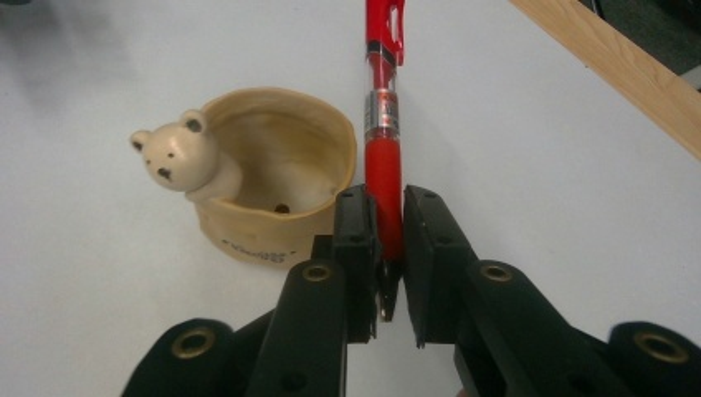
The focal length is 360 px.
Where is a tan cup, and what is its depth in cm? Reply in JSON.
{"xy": [285, 136], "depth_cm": 20.1}
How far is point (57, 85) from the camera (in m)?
0.27
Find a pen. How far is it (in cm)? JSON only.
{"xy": [386, 119], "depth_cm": 9.5}
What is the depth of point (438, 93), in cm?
28.2
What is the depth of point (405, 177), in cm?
24.7
